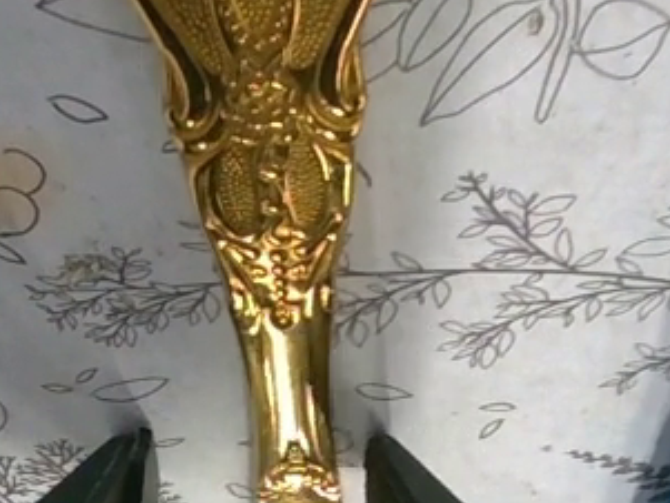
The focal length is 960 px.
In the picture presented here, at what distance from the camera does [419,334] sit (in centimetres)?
13.0

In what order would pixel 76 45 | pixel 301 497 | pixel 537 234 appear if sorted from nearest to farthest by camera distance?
pixel 76 45, pixel 537 234, pixel 301 497

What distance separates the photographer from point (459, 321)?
129 millimetres

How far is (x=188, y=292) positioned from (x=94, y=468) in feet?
0.085

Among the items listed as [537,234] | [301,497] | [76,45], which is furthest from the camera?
[301,497]

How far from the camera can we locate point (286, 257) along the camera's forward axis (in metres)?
0.112

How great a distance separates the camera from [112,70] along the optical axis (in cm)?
9.7

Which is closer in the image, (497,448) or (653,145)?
(653,145)

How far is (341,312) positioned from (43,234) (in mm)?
39

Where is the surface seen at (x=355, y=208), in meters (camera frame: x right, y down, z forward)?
(0.002, -0.005, 0.113)

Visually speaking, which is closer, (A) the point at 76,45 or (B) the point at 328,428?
(A) the point at 76,45

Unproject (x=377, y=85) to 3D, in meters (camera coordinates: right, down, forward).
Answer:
(0.004, -0.017, 0.102)

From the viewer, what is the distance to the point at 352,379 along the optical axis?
0.136 meters

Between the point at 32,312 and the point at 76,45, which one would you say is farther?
the point at 32,312

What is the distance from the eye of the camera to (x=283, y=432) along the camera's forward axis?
13.3cm

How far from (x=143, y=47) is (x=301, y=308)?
0.125 feet

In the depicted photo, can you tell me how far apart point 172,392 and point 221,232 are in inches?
1.41

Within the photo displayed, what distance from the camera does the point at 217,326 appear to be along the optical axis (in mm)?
126

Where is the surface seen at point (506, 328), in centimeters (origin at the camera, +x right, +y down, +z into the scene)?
(2.3, 1.1, 13.0)

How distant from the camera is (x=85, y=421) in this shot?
5.46 inches

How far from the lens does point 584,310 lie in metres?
0.128

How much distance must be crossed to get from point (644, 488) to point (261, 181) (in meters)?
0.096
